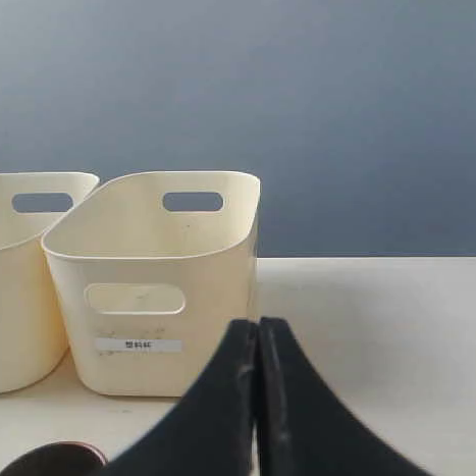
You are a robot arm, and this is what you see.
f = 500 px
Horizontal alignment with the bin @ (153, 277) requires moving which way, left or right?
left
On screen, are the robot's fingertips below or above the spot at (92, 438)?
above
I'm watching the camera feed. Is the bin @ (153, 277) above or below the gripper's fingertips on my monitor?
above
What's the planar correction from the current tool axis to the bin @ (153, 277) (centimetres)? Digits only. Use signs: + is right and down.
[-7.9, 10.4]
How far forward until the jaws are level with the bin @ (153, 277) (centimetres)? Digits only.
24.5
